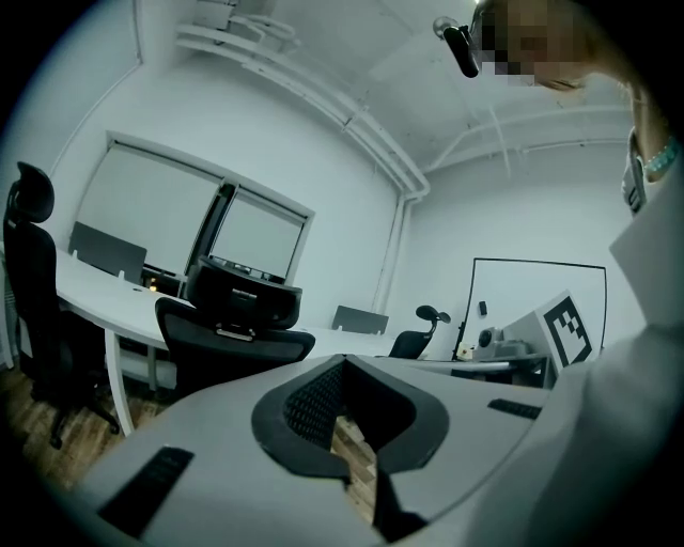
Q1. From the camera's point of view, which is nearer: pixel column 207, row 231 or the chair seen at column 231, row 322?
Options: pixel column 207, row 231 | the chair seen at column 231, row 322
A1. the chair seen at column 231, row 322

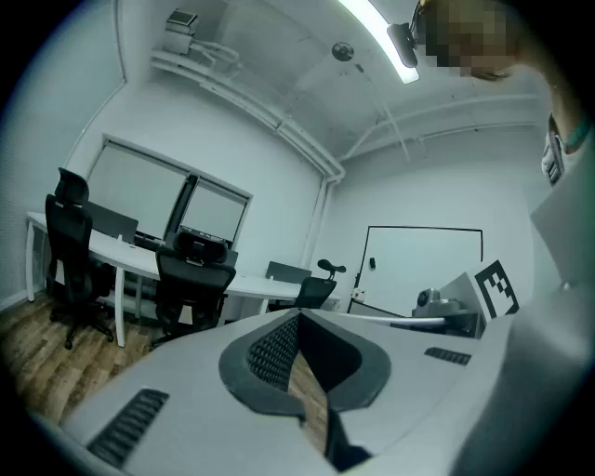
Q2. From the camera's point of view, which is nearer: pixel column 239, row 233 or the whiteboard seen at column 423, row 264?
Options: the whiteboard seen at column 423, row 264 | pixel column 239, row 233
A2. the whiteboard seen at column 423, row 264

